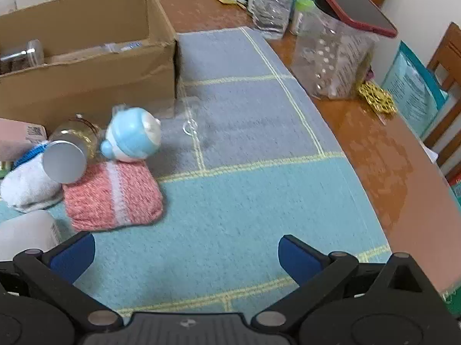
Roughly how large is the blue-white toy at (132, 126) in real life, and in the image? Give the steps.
Physical size ≈ 4.6 cm
Opposite edges: (127, 162), (136, 107)
Size in pixels = √((136 - 127)² + (162 - 107)²) = 56 px
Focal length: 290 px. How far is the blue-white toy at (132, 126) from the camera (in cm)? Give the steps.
Distance from the camera = focal length × physical size / size in pixels = 290 × 4.6 / 56 = 23.8 cm
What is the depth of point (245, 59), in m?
0.415
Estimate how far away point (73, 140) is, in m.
0.219
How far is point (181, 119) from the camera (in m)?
0.332
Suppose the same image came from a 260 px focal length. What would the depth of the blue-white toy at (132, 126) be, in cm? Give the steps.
Distance from the camera = focal length × physical size / size in pixels = 260 × 4.6 / 56 = 21.4 cm
